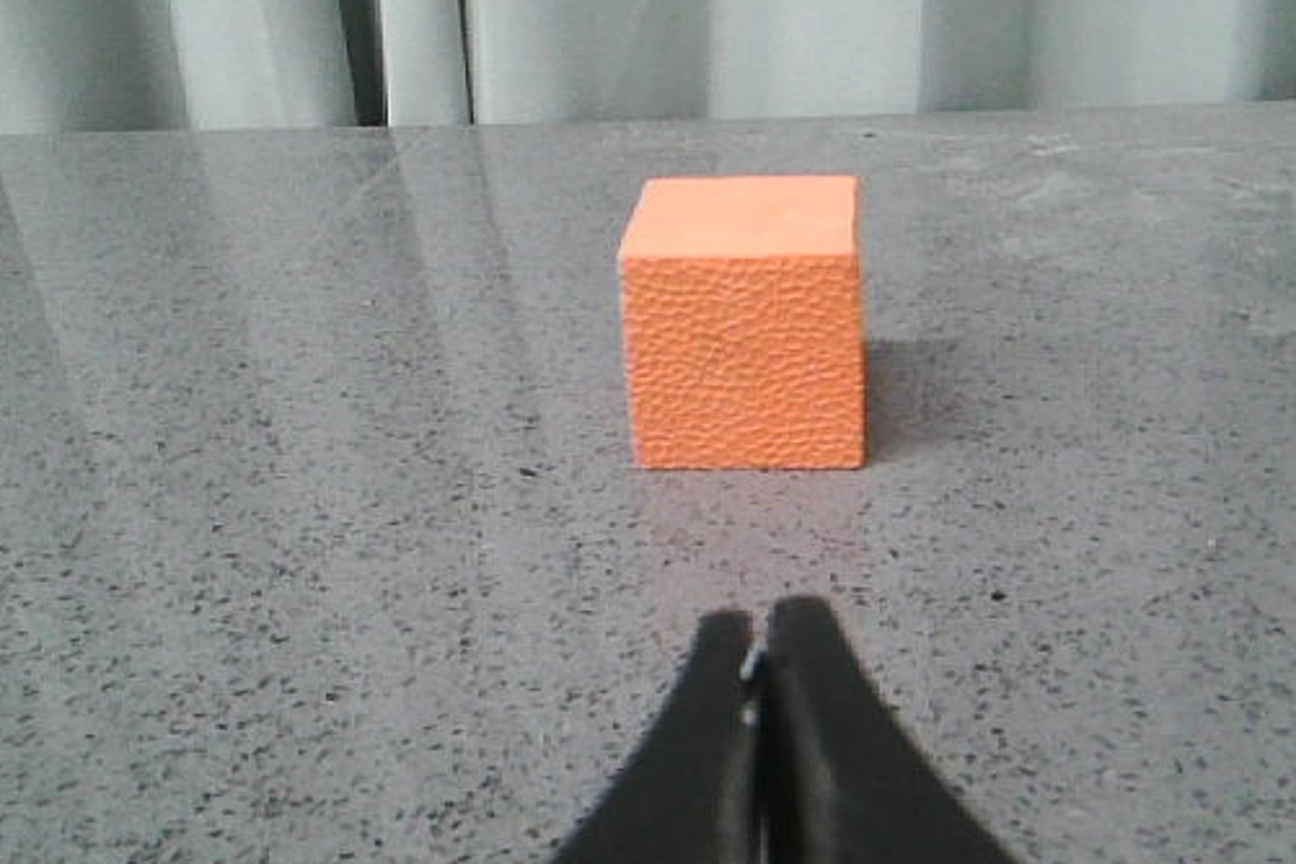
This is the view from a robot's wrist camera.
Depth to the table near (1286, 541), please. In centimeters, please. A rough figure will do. 30 centimeters
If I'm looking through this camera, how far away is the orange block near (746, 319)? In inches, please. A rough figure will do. 12 inches
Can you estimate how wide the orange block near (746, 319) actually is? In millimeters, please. 59 millimeters
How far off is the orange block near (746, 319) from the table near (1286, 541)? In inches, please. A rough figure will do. 5 inches
